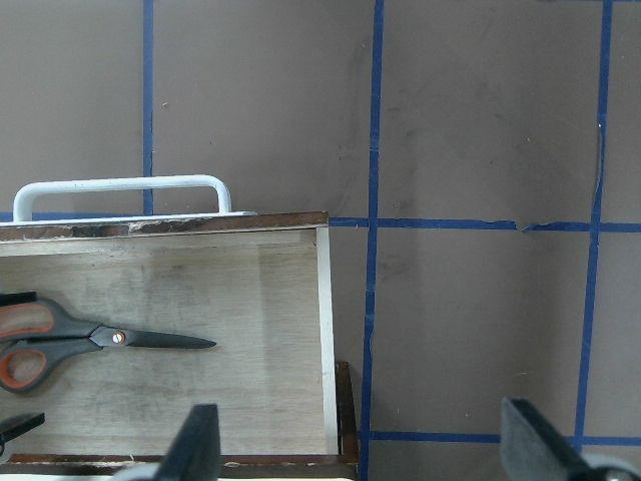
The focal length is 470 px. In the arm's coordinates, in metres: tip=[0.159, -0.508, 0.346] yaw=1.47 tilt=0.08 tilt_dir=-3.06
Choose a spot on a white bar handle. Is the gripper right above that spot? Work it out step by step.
White bar handle: pixel (30, 192)
Where the gripper would land: (341, 288)
Offset right in the picture ≈ -0.239 m
Offset up in the picture ≈ 0.096 m
Picture right, in the arm's axes = (cos(yaw), sin(yaw)) = (cos(1.47), sin(1.47)) = (0.101, 0.995)
Picture up, in the arm's axes = (-sin(yaw), cos(yaw)) = (-0.995, 0.101)
Move = offset right × picture right + offset up × picture up = -0.239 × (0.101, 0.995) + 0.096 × (-0.995, 0.101) = (-0.120, -0.228) m
Target = tip + move = (0.159, -0.508) + (-0.120, -0.228) = (0.039, -0.736) m
Length of the move = √((-0.120)² + (-0.228)²) = 0.258 m
Lined up (within 0.02 m)? 0.258 ≥ 0.02, so no
